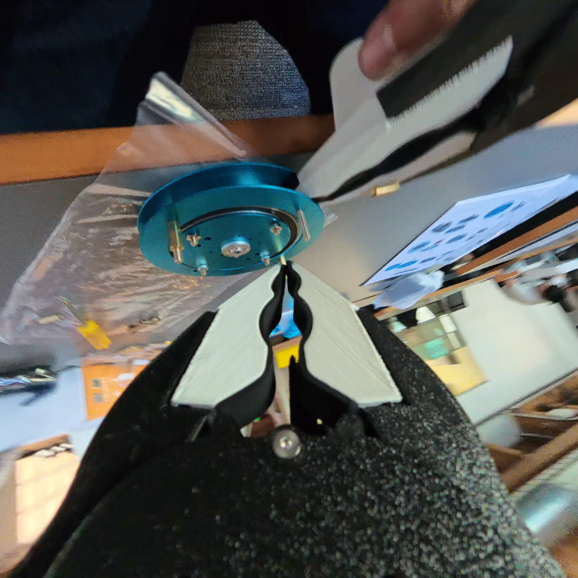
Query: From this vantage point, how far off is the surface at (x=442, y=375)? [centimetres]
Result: ~463.0 centimetres
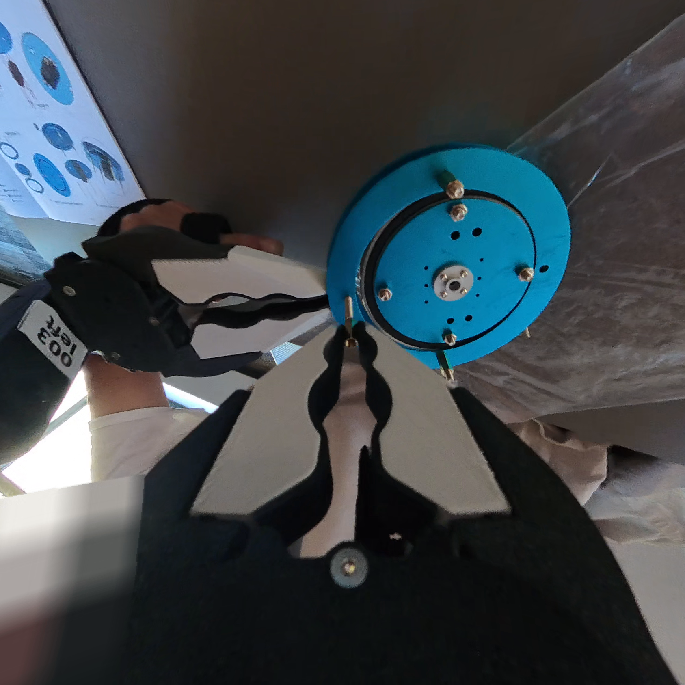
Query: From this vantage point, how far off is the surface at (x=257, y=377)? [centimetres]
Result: ~212.7 centimetres
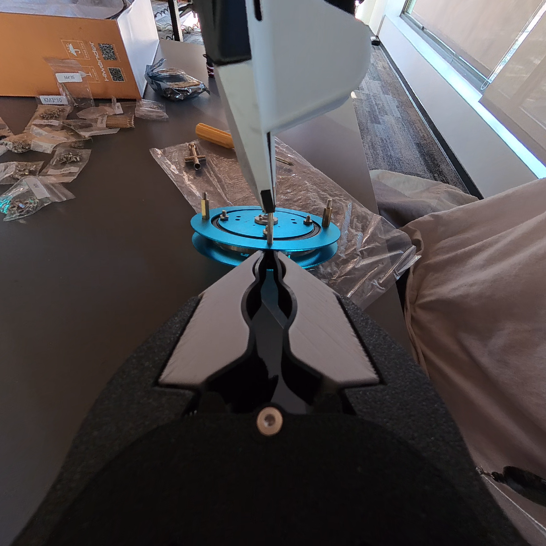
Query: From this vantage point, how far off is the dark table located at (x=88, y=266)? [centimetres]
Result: ~19.6 centimetres
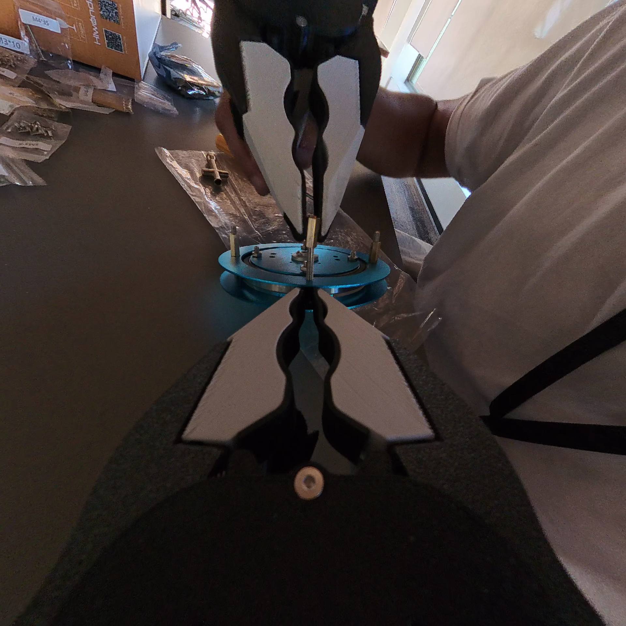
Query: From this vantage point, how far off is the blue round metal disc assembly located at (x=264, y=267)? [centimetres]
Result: ~15.9 centimetres
